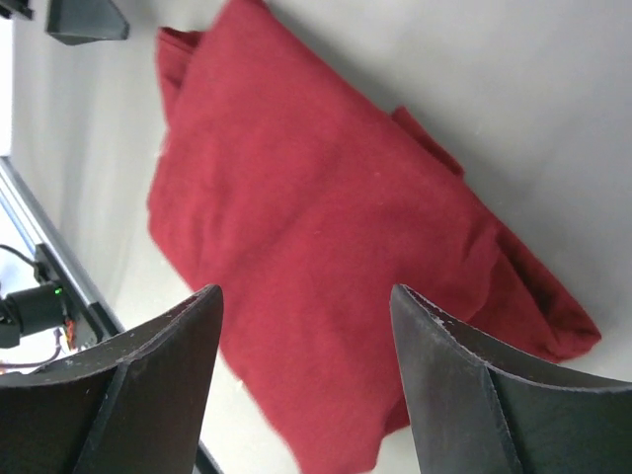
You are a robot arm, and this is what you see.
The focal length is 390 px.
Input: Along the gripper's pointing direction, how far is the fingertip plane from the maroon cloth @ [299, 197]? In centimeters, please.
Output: approx. 7.5 centimeters
